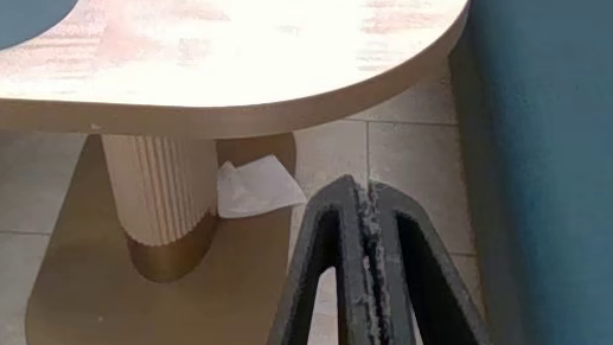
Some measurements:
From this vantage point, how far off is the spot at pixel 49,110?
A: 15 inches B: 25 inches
A
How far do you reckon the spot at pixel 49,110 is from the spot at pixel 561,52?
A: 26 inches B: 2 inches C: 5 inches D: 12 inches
A
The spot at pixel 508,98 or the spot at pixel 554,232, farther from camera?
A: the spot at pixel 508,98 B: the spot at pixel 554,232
A
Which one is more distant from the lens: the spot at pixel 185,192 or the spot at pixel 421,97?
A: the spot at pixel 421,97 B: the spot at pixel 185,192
A
